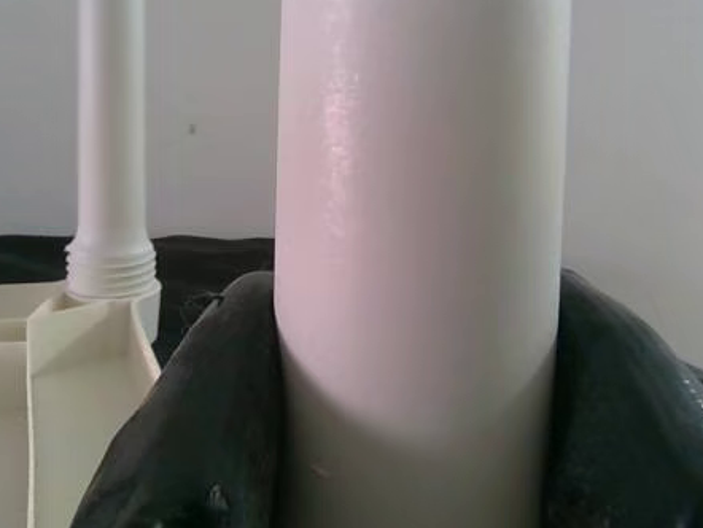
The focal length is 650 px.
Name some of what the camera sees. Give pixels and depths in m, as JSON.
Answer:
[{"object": "leg", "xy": [419, 155], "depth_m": 0.063}]

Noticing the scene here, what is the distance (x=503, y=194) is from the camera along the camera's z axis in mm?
65

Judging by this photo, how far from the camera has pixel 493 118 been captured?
0.210ft

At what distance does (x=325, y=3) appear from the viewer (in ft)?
0.22

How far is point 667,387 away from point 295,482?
4.0cm

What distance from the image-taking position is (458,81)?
63mm

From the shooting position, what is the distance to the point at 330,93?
6.6 cm

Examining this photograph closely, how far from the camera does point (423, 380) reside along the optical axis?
6.5 centimetres

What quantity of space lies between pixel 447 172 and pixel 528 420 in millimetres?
28

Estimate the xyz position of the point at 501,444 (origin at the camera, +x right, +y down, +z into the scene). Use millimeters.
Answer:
(16, 19, 68)

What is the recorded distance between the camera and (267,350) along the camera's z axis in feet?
0.24

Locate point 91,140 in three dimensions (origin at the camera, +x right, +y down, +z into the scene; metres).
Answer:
(-0.135, -0.064, 0.331)

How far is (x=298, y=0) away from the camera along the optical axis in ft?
0.23

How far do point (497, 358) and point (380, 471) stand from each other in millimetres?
17

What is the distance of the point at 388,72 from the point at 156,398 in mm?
40
